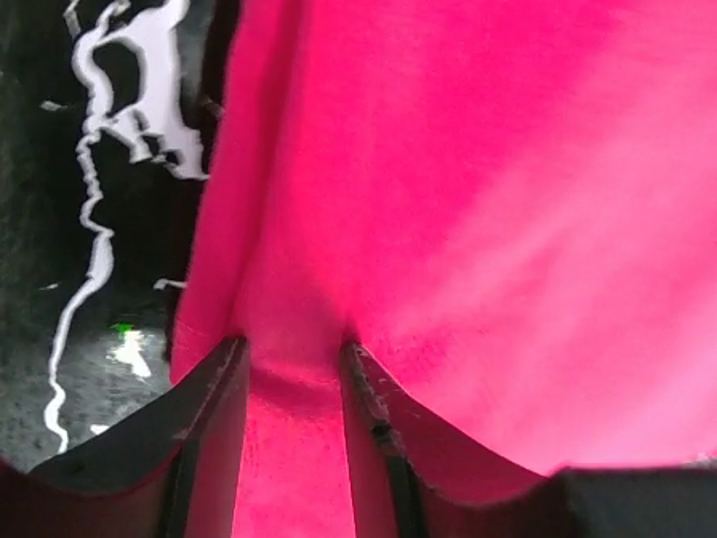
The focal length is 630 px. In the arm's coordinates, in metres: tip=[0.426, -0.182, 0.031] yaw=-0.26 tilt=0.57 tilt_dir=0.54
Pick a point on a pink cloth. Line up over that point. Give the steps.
Pink cloth: at (512, 149)
Going straight down, the gripper lands at: (292, 357)
Offset right in the picture ≈ 0.055 m
Offset up in the picture ≈ 0.047 m
Picture right, in the arm's axes = (cos(yaw), sin(yaw)) = (cos(-0.26), sin(-0.26)) = (0.966, -0.257)
Picture up, in the arm's axes = (-sin(yaw), cos(yaw)) = (0.257, 0.966)
Move = offset right × picture right + offset up × picture up = 0.055 × (0.966, -0.257) + 0.047 × (0.257, 0.966) = (0.065, 0.031) m
New position = tip + move = (0.426, -0.182) + (0.065, 0.031) = (0.491, -0.151) m
Distance to move = √(0.065² + 0.031²) = 0.072 m
Lined up before moving (within 0.02 m)? 0.072 ≥ 0.02, so no
